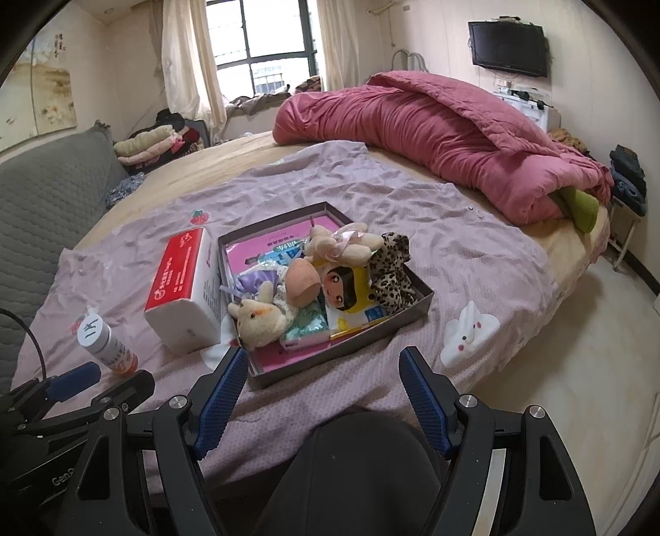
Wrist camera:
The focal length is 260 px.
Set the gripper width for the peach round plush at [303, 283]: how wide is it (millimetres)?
About 39 millimetres across.
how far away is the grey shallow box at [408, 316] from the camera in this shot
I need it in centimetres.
Roughly 27.9 centimetres.
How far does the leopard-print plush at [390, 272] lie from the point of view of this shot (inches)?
The depth is 11.0 inches.
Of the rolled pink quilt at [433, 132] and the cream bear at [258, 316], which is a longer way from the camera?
Looks like the rolled pink quilt.
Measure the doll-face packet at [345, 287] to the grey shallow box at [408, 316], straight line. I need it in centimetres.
About 8.1 centimetres, straight-line.
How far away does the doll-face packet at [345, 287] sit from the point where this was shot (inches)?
Roughly 11.3 inches.
